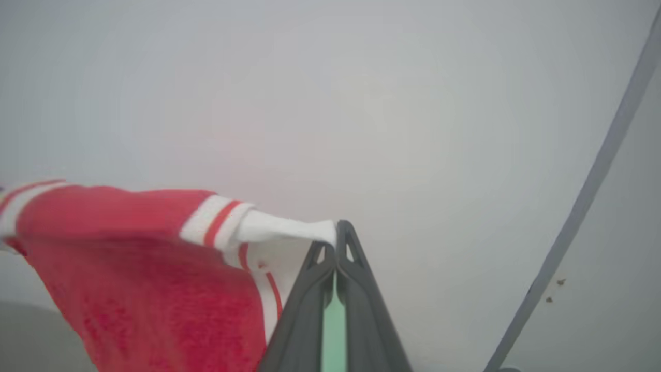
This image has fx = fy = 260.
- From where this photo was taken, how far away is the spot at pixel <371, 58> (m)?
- 0.301m
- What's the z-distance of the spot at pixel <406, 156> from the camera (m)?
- 0.300m
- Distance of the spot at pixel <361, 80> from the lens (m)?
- 0.306m
